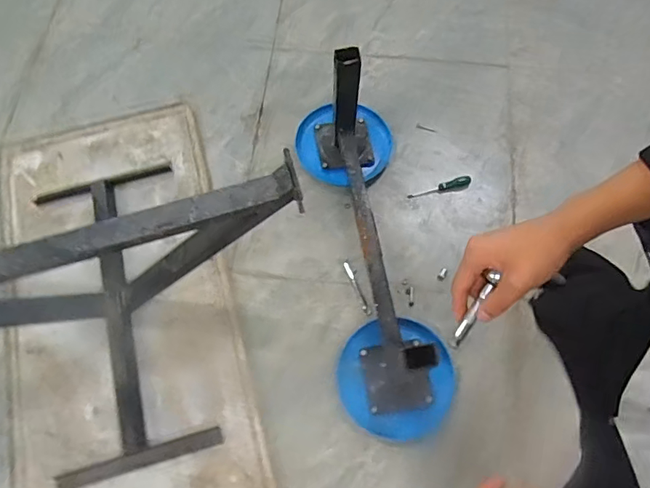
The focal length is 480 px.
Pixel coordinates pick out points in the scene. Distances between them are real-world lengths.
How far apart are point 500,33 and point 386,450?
1.36m

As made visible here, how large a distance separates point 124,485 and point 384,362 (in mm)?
679

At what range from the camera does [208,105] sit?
5.065 ft

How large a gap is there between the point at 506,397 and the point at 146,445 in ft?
2.95

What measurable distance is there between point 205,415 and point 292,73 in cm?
107.2

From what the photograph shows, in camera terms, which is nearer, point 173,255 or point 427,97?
point 173,255

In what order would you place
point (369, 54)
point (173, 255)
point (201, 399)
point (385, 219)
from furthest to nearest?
1. point (369, 54)
2. point (385, 219)
3. point (201, 399)
4. point (173, 255)

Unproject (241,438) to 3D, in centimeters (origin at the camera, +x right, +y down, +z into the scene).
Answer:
(-20.1, 47.3, 119.8)

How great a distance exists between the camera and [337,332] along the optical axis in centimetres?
130.3

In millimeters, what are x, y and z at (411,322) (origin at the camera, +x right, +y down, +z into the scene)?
(229, 207, 1271)

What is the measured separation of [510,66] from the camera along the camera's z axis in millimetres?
1545

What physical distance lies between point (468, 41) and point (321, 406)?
1.25m

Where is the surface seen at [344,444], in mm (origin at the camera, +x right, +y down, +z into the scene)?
(49, 494, 1210)

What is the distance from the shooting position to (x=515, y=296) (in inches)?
16.77

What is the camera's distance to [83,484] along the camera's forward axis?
3.830ft

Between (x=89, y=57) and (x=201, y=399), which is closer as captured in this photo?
(x=201, y=399)

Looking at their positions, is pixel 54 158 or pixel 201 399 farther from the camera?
pixel 54 158

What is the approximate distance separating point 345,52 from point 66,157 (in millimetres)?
939

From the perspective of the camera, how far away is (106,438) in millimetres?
1198

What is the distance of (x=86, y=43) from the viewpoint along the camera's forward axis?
1.64 m

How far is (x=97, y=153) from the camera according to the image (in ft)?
4.87

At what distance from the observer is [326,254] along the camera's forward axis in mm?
1364

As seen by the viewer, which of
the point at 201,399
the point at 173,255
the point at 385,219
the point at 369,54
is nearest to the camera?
the point at 173,255
